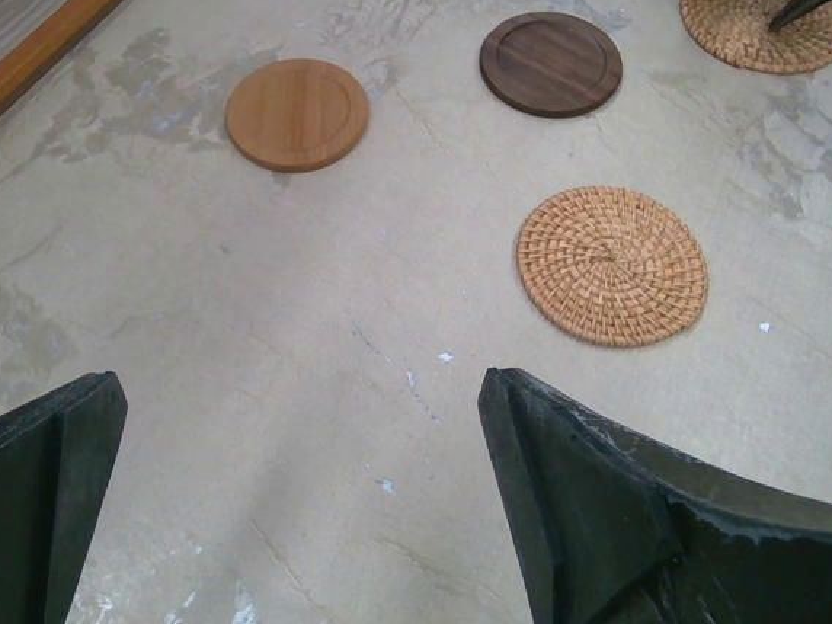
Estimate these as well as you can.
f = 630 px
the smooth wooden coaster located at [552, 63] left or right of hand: right
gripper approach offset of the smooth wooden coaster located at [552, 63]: 29cm
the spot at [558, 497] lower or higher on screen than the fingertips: lower
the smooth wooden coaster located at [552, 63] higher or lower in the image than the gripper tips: higher
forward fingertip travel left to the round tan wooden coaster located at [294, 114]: 26cm
